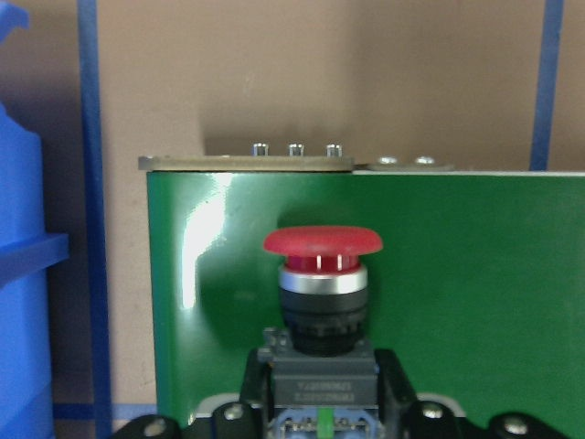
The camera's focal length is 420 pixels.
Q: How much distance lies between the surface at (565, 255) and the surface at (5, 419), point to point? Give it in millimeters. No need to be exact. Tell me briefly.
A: The estimated distance from the surface at (5, 419) to the surface at (565, 255) is 252 mm.
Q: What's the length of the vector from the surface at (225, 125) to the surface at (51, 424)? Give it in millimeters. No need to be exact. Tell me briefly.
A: The surface at (51, 424) lies at a distance from the surface at (225, 125) of about 193 mm.
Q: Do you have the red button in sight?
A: Yes
